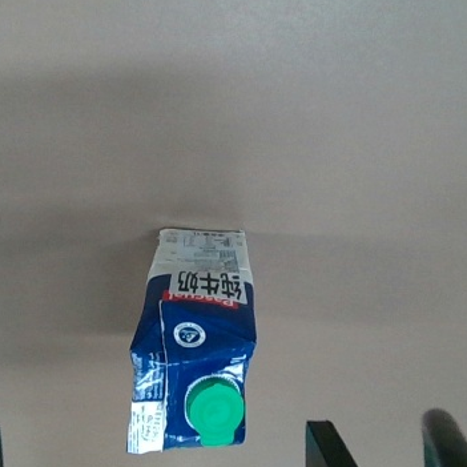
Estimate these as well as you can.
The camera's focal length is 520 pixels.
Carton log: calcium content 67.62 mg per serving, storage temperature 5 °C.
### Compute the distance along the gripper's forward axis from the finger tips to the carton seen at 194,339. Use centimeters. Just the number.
12.1

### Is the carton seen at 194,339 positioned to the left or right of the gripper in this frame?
right

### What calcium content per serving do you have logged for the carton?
The logged calcium content is 67.62 mg per serving.

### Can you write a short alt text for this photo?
A blue and white milk carton with a green cap stands alone on a plain greyish surface, with dark gripper tips at the bottom edge.

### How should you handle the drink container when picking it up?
Grip it gently around its sides so you don't crush it, and keep it upright in case there is liquid inside.

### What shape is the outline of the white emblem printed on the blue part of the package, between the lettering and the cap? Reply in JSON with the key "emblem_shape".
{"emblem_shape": "circle"}

